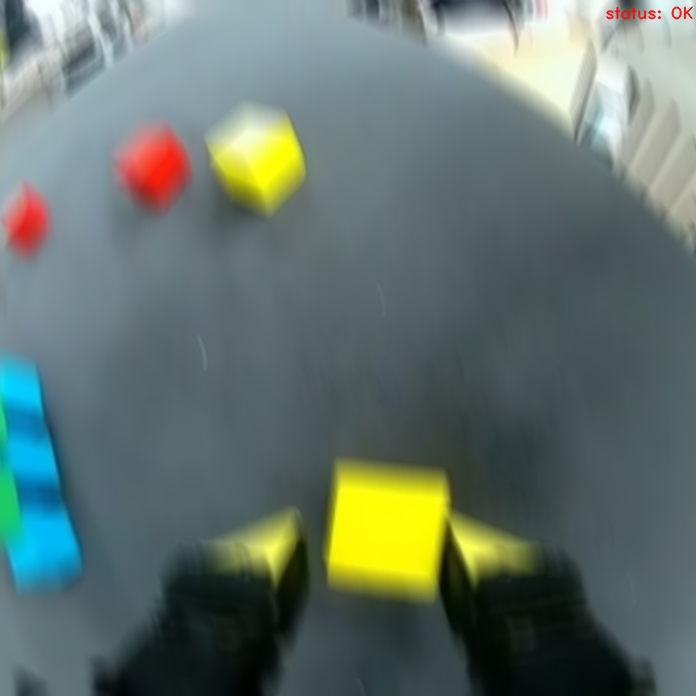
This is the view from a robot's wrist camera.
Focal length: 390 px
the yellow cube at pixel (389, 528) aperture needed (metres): 0.028
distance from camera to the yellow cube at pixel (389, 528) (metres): 0.093
